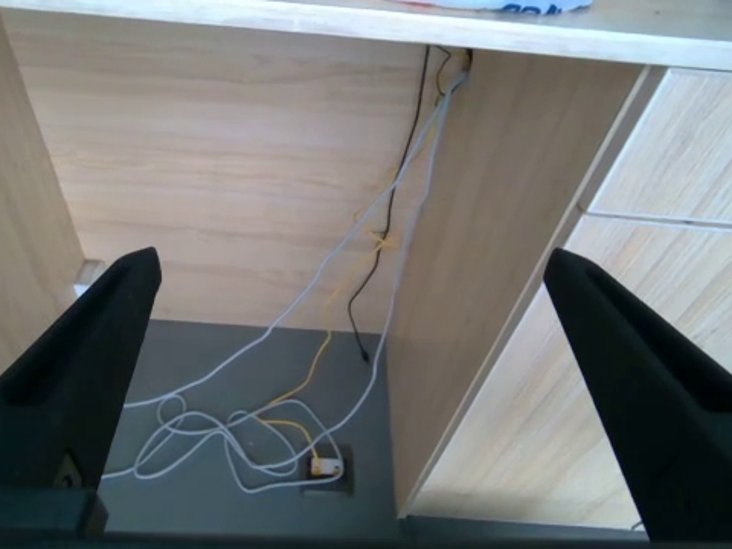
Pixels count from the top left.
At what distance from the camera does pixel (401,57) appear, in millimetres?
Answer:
Pixel (401,57) sits about 570 mm away.
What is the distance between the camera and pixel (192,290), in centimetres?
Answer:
Estimated at 86.2 cm.
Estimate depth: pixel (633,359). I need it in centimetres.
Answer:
Looks like 9.6 cm.
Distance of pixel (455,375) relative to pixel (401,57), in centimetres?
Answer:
That's roughly 35.6 cm.
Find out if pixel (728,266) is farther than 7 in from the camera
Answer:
Yes.
